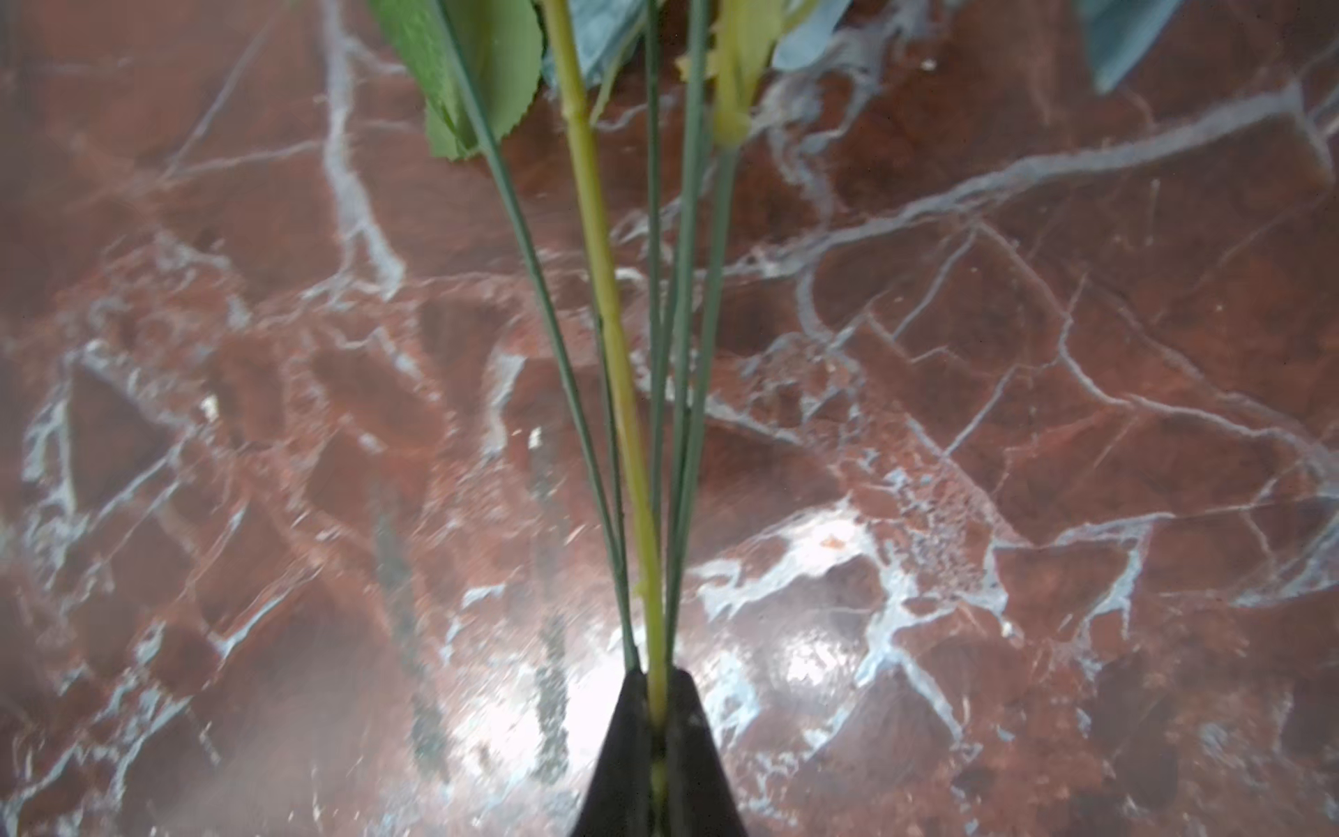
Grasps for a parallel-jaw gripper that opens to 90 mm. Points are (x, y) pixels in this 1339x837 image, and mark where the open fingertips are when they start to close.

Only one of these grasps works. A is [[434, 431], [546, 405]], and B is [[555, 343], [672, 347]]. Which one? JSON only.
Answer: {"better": "B", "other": "misses"}

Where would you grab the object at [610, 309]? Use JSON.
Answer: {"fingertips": [[554, 306], [667, 299]]}

